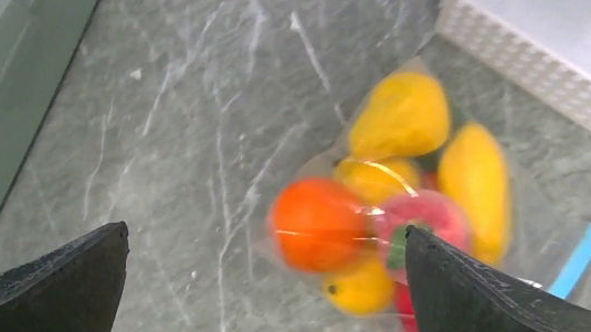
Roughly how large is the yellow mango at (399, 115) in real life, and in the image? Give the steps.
Real span: about 7.1 cm
Edges: (359, 115), (450, 115)
Span in the image = 450 - 359 = 91 px
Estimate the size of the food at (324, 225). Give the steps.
Real span: about 7.1 cm
Edges: (268, 225), (366, 225)
Span in the image = 366 - 268 = 98 px
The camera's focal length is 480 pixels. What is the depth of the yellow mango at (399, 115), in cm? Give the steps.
Depth = focal length * real span / span in the image = 480 * 7.1 / 91 = 37.5 cm
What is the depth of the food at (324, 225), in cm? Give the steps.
Depth = focal length * real span / span in the image = 480 * 7.1 / 98 = 34.8 cm
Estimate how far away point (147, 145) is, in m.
0.493
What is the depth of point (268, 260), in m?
0.460
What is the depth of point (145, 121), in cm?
49.9
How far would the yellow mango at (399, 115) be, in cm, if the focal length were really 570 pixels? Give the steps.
Depth = focal length * real span / span in the image = 570 * 7.1 / 91 = 44.5 cm
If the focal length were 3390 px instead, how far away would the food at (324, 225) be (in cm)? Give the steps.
Depth = focal length * real span / span in the image = 3390 * 7.1 / 98 = 245.6 cm
